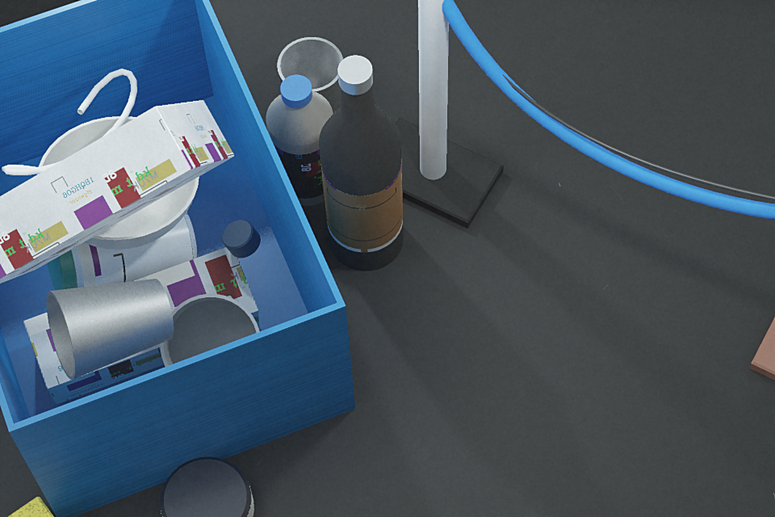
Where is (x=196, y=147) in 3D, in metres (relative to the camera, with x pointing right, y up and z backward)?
(-0.159, 0.092, -1.427)

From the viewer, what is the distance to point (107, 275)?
1.640 meters

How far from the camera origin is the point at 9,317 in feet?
5.627

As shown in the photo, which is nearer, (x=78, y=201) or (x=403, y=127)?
(x=78, y=201)

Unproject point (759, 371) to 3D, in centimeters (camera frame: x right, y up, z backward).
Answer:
(36.1, -10.9, -166.7)

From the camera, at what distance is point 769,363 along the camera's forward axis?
166.0 cm

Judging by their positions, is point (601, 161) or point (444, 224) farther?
point (444, 224)

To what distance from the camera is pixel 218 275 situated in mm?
1650

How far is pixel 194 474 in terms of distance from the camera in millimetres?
1597

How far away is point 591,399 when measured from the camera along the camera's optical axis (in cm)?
166.2

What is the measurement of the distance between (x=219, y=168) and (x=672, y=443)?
21.47 inches

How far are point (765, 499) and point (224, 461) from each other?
0.509m

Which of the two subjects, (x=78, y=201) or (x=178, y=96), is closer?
(x=78, y=201)

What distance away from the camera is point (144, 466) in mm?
1584

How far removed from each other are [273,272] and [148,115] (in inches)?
15.25

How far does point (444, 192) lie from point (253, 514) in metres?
0.389

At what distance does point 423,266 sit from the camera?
5.694 feet
